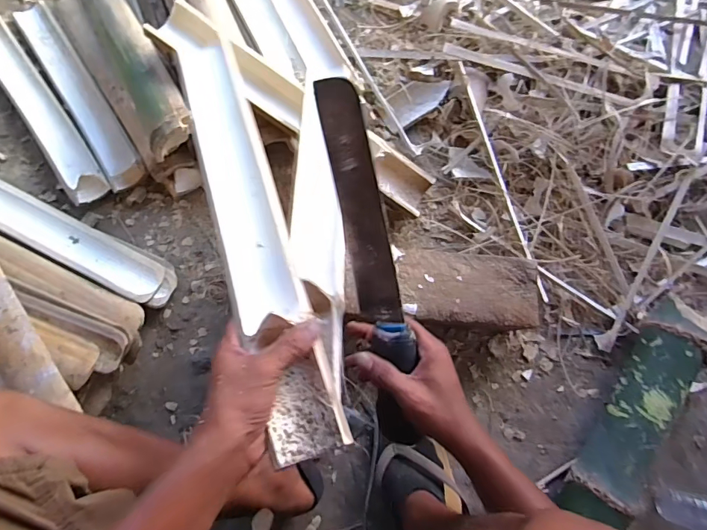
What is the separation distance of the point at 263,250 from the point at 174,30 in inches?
18.17

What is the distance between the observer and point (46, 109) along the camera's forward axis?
2.417 ft

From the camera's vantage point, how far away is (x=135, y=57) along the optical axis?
66.3 cm

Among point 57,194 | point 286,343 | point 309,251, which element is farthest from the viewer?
point 57,194

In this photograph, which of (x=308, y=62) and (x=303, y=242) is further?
(x=308, y=62)

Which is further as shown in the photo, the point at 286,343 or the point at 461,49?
the point at 461,49

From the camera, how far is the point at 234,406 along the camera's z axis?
33.3cm

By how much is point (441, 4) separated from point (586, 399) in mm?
761

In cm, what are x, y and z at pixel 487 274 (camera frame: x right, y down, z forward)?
(20.1, 1.2, 67.5)

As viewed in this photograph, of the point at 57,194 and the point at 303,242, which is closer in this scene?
the point at 303,242

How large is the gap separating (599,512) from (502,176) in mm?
512

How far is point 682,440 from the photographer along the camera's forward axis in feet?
2.444

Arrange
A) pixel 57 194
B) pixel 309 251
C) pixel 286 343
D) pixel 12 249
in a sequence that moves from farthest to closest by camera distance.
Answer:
1. pixel 57 194
2. pixel 12 249
3. pixel 309 251
4. pixel 286 343

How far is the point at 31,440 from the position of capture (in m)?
0.367

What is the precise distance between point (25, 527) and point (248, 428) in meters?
0.177

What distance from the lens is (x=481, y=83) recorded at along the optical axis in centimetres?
78.9

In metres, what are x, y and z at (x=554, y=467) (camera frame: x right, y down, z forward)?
(0.308, 0.310, 0.713)

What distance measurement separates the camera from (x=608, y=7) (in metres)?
0.850

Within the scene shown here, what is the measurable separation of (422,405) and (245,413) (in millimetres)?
156

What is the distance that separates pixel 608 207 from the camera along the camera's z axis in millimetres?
782

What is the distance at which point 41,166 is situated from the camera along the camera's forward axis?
737 millimetres

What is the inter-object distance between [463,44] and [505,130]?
19.5cm

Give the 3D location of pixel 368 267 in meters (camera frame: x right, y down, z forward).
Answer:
(0.013, 0.001, 0.423)
